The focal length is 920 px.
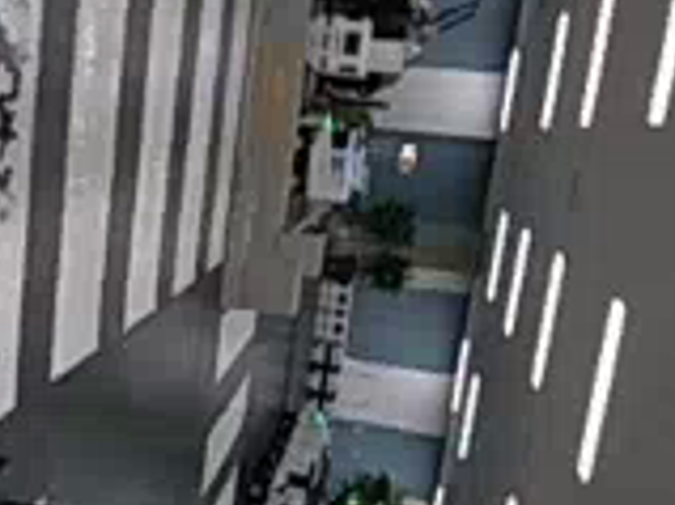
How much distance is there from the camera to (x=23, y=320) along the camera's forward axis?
2.92m

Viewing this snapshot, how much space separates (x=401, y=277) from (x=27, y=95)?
13015mm

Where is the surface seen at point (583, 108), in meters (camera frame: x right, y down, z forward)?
(2.116, -1.270, 8.920)

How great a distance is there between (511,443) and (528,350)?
37.19 inches

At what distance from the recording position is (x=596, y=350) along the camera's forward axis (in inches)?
273.31

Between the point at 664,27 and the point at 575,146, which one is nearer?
the point at 664,27

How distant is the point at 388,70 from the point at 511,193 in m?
3.48

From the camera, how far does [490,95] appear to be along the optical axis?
15441 mm

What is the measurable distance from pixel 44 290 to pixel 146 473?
7.529ft

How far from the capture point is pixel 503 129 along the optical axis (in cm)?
1499.5

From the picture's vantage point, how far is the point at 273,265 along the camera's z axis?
23.386 ft

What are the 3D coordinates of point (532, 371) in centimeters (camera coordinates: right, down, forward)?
(176.4, 113.2, 912.1)

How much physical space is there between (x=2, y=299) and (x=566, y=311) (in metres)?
6.23

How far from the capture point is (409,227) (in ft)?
50.91

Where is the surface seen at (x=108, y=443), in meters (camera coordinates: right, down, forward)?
(-1.075, 0.901, 4.189)

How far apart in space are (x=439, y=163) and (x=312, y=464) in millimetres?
5708

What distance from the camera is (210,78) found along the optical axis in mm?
5348

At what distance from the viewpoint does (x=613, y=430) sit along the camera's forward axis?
20.265 feet

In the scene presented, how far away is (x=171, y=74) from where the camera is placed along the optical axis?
4.45m

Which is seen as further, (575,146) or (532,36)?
(532,36)

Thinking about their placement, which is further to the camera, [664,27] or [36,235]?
[664,27]

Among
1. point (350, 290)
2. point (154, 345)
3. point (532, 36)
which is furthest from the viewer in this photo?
point (350, 290)

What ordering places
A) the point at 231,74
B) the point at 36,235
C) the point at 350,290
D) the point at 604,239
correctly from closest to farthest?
the point at 36,235 < the point at 231,74 < the point at 604,239 < the point at 350,290
